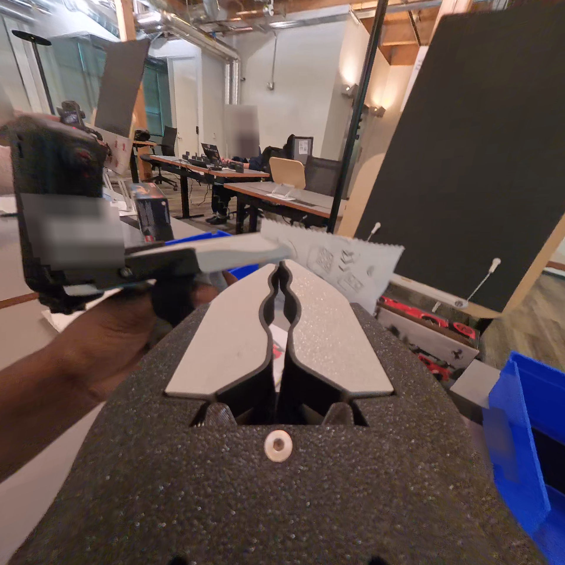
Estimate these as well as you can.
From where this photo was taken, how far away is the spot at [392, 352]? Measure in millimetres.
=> Approx. 75 mm.
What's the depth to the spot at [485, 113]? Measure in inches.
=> Approx. 15.4 in.
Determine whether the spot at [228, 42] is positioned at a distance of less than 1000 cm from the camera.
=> Yes.
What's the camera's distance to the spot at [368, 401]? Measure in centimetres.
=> Approx. 6.2 cm.
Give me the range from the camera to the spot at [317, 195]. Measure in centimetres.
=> Approx. 241.0 cm.
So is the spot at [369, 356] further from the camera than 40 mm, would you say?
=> Yes.
